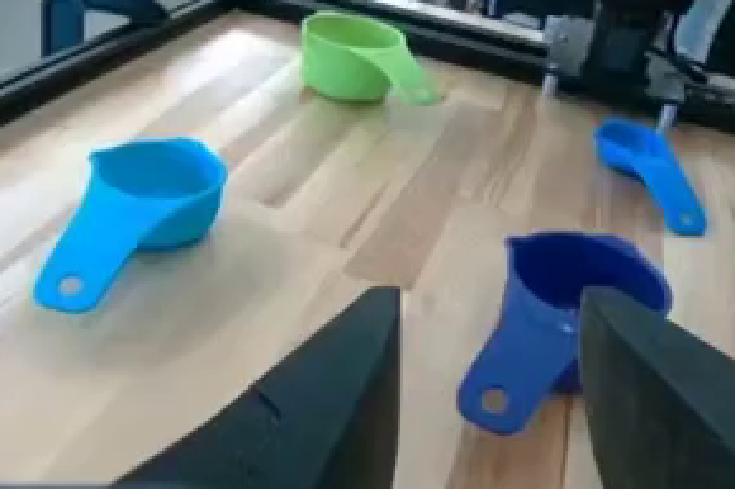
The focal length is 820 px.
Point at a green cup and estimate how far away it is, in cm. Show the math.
Pixel: (361, 64)
Edges: (301, 55), (413, 59)
Span in pixels = sqrt((413 - 301)^2 + (59 - 55)^2) = 112 px
True span: about 8.6 cm
Depth = focal length * true span / span in pixels = 820 * 8.6 / 112 = 63.0 cm
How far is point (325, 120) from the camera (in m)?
0.599
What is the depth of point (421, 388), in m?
0.361
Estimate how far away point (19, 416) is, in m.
0.306
